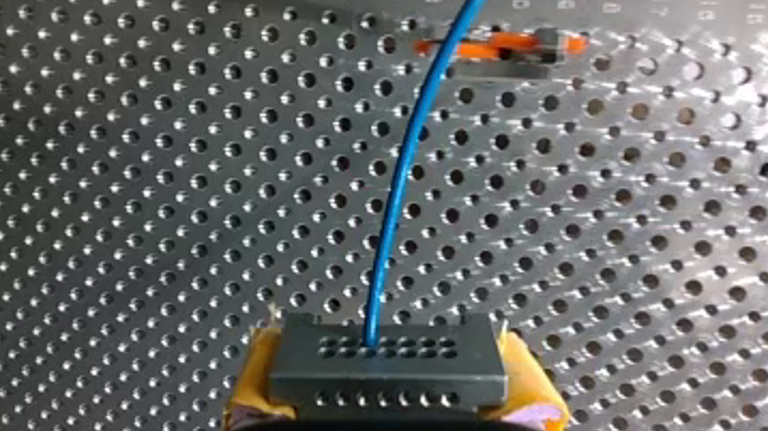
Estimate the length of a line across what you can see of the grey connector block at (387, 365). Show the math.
True size ≈ 4.0 cm
Opposite edges: (275, 365), (503, 365)
Apparent size = 503 - 275 = 228 px
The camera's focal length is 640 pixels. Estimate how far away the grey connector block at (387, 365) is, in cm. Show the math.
Depth = focal length * true size / apparent size = 640 * 4.0 / 228 = 11.2 cm
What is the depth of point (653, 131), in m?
0.301
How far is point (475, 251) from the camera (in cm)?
33.4
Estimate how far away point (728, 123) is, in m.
0.295
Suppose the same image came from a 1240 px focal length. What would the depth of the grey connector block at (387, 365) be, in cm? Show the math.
Depth = focal length * true size / apparent size = 1240 * 4.0 / 228 = 21.8 cm
